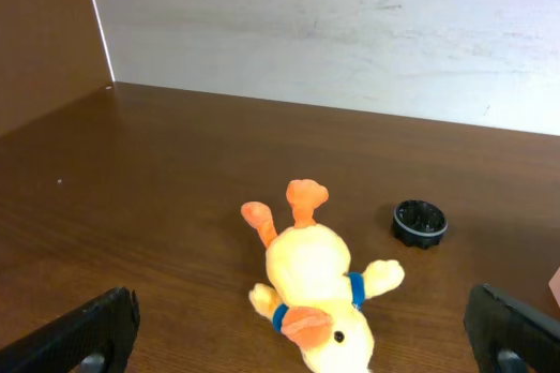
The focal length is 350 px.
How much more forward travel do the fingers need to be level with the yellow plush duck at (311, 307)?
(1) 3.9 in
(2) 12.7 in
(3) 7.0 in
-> (1) 3.9 in
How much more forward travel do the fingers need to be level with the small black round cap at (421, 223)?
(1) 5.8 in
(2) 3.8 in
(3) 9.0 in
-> (3) 9.0 in
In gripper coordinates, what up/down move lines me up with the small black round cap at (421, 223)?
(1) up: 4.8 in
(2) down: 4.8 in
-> (2) down: 4.8 in
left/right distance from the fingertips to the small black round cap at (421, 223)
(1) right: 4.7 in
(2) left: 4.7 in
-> (1) right: 4.7 in
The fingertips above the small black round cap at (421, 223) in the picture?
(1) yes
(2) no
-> (2) no
